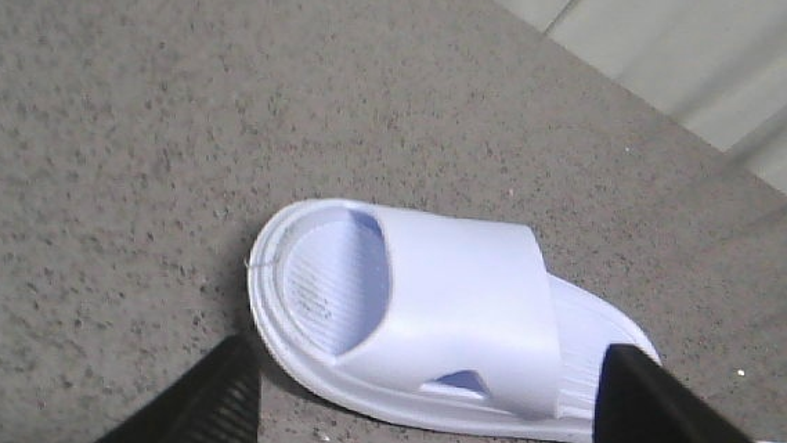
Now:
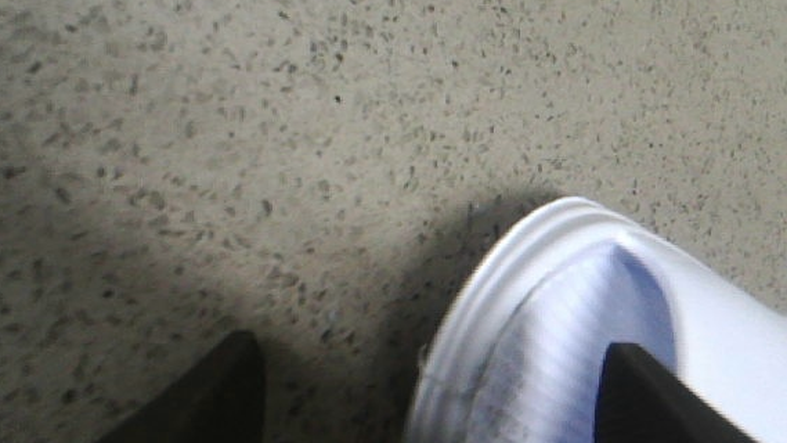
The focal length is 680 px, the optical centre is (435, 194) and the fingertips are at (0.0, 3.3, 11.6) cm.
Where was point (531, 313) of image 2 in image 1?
[311, 245]
